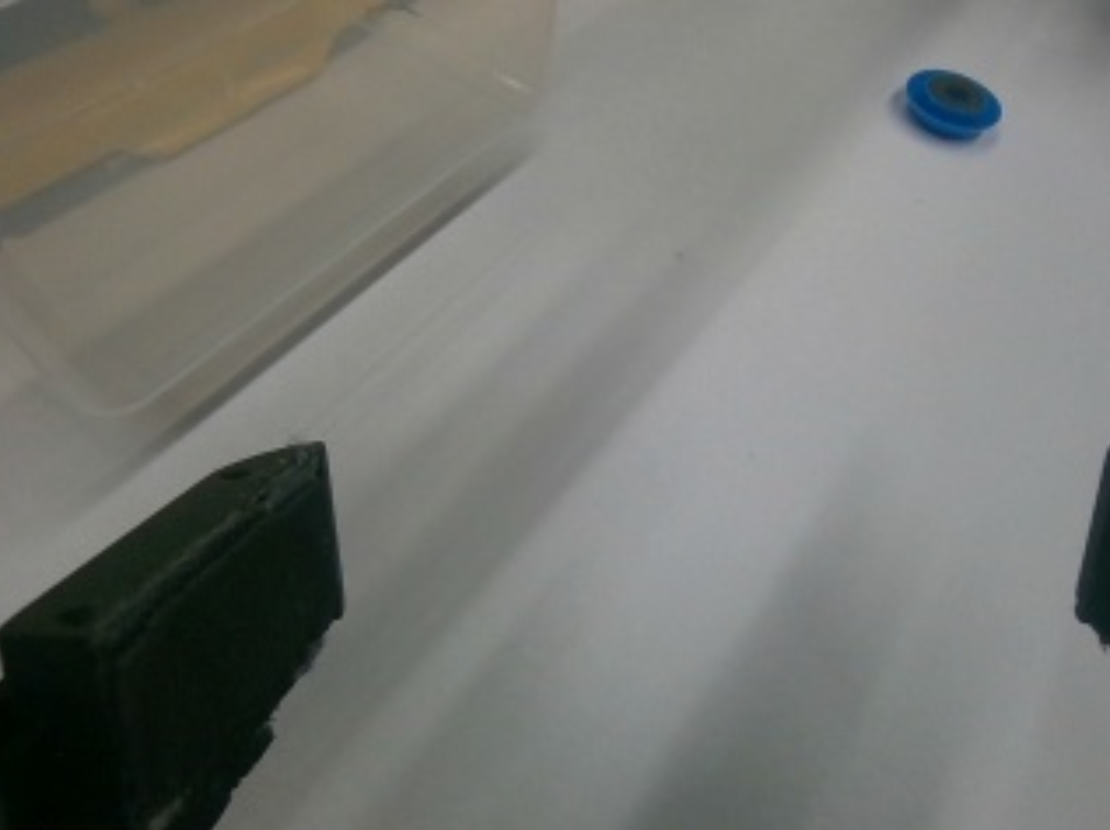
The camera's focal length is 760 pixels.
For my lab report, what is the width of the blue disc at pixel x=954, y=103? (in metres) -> It's about 0.027 metres across.
